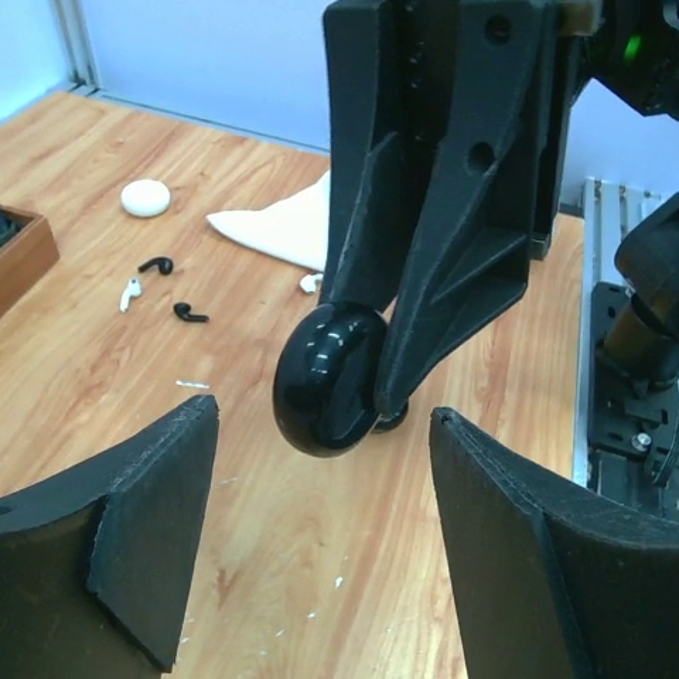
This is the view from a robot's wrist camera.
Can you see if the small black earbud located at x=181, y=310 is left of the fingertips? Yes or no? Yes
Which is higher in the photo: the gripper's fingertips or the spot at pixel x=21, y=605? The gripper's fingertips are higher in the photo.
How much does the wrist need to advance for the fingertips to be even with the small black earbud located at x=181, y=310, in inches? It's 9.7 inches.
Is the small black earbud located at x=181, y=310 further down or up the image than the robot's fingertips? The small black earbud located at x=181, y=310 is further up in the image.
